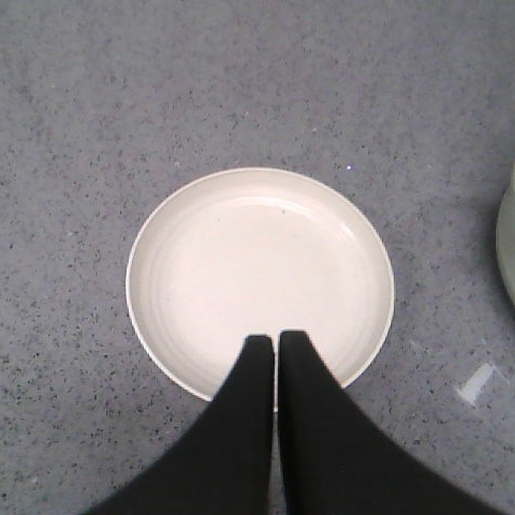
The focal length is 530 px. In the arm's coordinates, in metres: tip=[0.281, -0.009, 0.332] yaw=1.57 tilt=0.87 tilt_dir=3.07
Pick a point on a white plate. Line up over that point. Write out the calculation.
White plate: at (254, 251)
Where the gripper would land: (230, 468)
Error right in the image ≈ 0.013 m
Error up in the image ≈ 0.155 m
Image right, in the arm's axes = (cos(yaw), sin(yaw)) = (cos(1.57), sin(1.57)) = (0.001, 1.000)
Image up, in the arm's axes = (-sin(yaw), cos(yaw)) = (-1.000, 0.001)
Move = error right × image right + error up × image up = 0.013 × (0.001, 1.000) + 0.155 × (-1.000, 0.001) = (-0.155, 0.013) m
New position = tip + move = (0.281, -0.009) + (-0.155, 0.013) = (0.126, 0.004) m
Length of the move = √((-0.155)² + 0.013²) = 0.156 m
Lined up before the move (within 0.02 m)? 0.156 ≥ 0.02, so no
